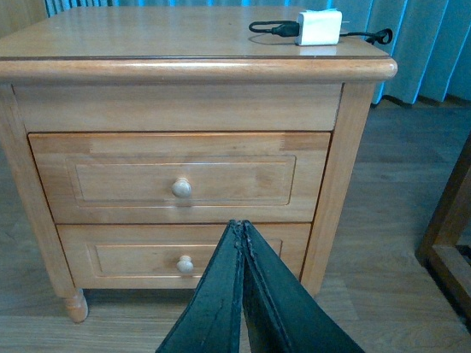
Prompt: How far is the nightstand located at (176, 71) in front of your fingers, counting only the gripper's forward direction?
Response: About 11.0 inches.

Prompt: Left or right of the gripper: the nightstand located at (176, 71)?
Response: I'd say left.

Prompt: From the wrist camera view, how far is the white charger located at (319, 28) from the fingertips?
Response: Roughly 14.5 inches.

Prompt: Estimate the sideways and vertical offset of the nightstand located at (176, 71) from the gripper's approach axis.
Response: It's 1.5 inches to the left and 1.5 inches down.

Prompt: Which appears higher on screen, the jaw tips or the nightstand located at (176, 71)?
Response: The nightstand located at (176, 71) is higher in the shot.

